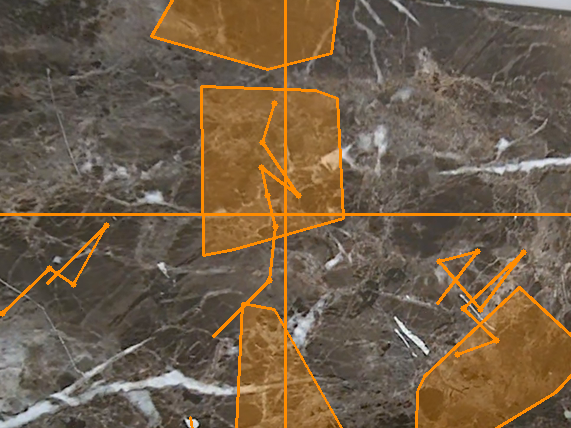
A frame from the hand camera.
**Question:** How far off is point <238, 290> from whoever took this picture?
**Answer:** approximately 11.9 in

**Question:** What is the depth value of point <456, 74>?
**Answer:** approximately 14.1 in

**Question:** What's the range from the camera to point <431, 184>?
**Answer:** approximately 13.2 in

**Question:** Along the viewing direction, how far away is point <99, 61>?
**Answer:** approximately 13.2 in

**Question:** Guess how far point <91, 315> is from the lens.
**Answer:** approximately 11.5 in

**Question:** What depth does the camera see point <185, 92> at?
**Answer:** approximately 13.2 in

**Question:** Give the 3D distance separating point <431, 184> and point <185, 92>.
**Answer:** approximately 5.4 in

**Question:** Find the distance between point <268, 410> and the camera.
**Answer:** approximately 11.3 in

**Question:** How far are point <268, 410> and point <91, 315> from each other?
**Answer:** approximately 3.6 in

